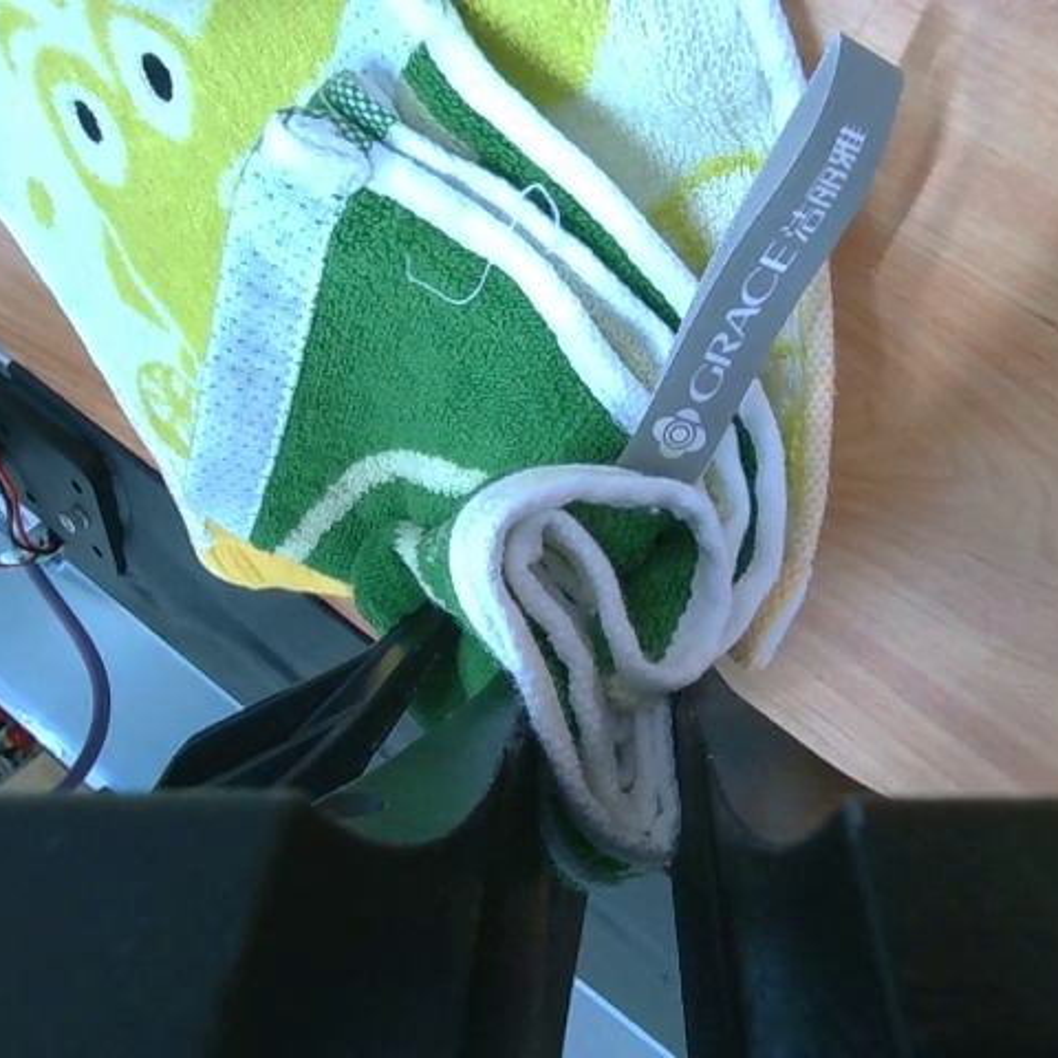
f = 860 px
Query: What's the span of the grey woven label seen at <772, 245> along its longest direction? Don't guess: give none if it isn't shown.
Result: 2.3 inches
